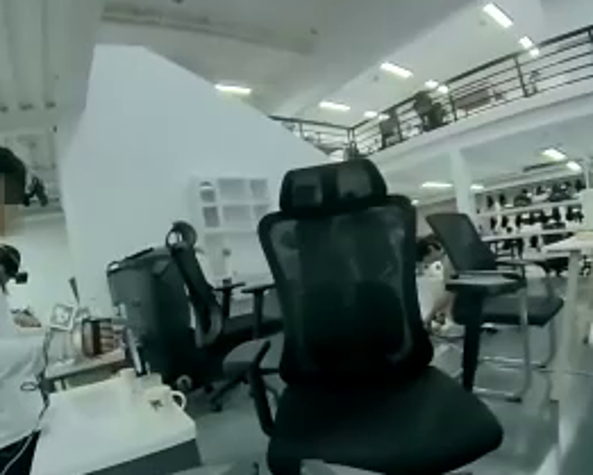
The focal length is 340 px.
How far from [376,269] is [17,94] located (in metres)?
3.13

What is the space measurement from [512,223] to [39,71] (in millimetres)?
6526

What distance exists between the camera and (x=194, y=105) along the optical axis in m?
3.82

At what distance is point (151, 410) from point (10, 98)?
3059mm

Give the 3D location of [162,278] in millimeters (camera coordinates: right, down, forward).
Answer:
(-929, 267, 2269)

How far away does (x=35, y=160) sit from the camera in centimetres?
353.9

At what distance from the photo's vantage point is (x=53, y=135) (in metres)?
2.83

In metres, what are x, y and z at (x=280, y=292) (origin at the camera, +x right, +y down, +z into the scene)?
(-0.050, 0.173, 1.087)

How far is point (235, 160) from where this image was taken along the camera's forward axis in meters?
4.01

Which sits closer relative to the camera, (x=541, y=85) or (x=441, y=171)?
(x=541, y=85)

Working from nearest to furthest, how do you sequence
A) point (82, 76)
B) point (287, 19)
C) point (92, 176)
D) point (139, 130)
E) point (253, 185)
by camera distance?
point (82, 76) < point (92, 176) < point (139, 130) < point (253, 185) < point (287, 19)

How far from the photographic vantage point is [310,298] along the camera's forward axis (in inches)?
42.05

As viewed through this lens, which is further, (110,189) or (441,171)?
(441,171)

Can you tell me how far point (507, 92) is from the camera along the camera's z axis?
15.776ft

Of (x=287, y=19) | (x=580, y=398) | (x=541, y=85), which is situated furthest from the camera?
(x=287, y=19)

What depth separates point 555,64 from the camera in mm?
4329

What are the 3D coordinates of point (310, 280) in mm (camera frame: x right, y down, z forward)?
(44, 136, 1084)

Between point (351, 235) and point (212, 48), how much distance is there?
274.56 inches

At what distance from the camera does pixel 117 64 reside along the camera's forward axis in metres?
3.32

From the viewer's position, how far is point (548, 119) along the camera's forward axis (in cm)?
445.1

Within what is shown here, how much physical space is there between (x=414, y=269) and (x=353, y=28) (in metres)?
7.03

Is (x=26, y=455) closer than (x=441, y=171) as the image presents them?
Yes

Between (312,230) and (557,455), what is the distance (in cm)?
125.6
